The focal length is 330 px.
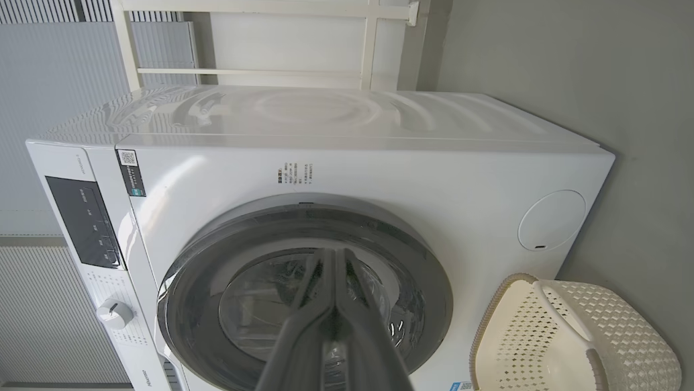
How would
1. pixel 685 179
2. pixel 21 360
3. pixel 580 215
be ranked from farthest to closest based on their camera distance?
pixel 21 360, pixel 580 215, pixel 685 179

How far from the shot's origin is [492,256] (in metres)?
0.518

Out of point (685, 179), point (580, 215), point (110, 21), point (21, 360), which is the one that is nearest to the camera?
point (685, 179)

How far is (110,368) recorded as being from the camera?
1691 mm

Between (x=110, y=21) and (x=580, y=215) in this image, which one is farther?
(x=110, y=21)

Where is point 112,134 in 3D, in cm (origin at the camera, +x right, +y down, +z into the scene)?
(-30.5, -7.9, 40.9)

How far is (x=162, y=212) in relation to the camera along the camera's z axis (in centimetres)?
42.3

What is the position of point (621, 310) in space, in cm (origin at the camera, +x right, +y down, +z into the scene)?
(33.7, 14.2, 41.4)

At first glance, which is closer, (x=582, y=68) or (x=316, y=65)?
(x=582, y=68)

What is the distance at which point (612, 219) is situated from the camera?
19.32 inches

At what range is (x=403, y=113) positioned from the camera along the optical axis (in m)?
0.561

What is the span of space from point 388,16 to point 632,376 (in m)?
1.034

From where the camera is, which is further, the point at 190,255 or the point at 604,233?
the point at 604,233

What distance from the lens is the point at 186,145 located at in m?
0.395

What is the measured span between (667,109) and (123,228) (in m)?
0.716

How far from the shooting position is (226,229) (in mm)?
402

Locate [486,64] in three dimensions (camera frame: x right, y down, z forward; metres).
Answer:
(0.344, -0.320, 0.837)

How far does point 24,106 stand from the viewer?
109.7 cm

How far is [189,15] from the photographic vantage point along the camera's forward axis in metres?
1.044

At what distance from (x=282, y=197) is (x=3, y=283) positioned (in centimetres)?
185.6

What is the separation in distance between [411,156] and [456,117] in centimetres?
18.8

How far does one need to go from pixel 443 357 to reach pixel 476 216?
31.5cm

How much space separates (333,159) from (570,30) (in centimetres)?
48.2
